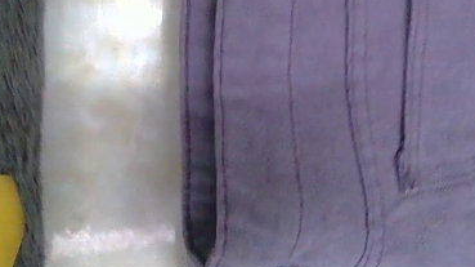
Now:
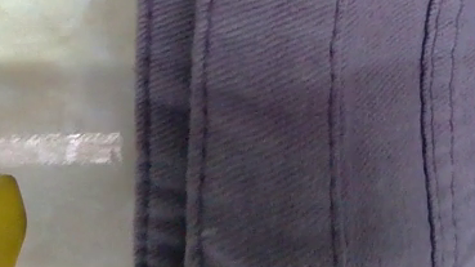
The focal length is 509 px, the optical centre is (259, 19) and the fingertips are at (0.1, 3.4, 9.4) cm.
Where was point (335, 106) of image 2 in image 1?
[292, 107]
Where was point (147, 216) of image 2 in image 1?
[189, 182]
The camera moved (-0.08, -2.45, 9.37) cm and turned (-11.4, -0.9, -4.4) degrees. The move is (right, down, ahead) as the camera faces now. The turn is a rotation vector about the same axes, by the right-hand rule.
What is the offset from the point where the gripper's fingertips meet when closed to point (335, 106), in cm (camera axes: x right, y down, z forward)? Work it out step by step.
Same point in image 1: (292, 107)
Lens distortion: small
With the camera's turn undone = (292, 107) rotated by (11.4, 0.9, 4.4) degrees = (297, 8)
Disparity in y = 8 - 106 = -98 px
Pixels from centre = 8 - 19 = -11 px
Depth = (focal length * move down - pixels from centre * move ahead) / disparity = (509 * (-2.45) - (-11) * 9.37) / (-98) = (-1247.05 - (-103.07)) / (-98) = -1143.98 / (-98) = 11.7 cm
Right of the camera = (x - centre x) * depth / focal length = (335 - 259) * 11.7 / 509 = 1.7 cm
Down from the camera = (y - centre y) * depth / focal length = (106 - 19) * 11.7 / 509 = 2.0 cm
Offset = (right, down, depth) - fingertips = (1.7, 2.0, 11.7) - (0.1, 3.4, 9.4) = (1.6, -1.4, 2.3) cm
Would the fingertips close on that exact spot? no
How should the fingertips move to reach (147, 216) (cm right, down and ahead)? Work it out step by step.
Same point in image 1: (189, 182)
Lens distortion: small
With the camera's turn undone = (189, 182) rotated by (11.4, 0.9, 4.4) degrees = (192, 70)
Disparity in y = 70 - 216 = -146 px
Pixels from centre = 70 - 19 = 51 px
Depth = (focal length * move down - pixels from centre * move ahead) / disparity = (509 * (-2.45) - 51 * 9.37) / (-146) = (-1247.05 - 477.87) / (-146) = -1724.92 / (-146) = 11.8 cm
Right of the camera = (x - centre x) * depth / focal length = (147 - 259) * 11.8 / 509 = -2.6 cm
Down from the camera = (y - centre y) * depth / focal length = (216 - 19) * 11.8 / 509 = 4.6 cm
Offset = (right, down, depth) - fingertips = (-2.6, 4.6, 11.8) - (0.1, 3.4, 9.4) = (-2.7, 1.2, 2.4) cm
Would the fingertips close on that exact spot? no
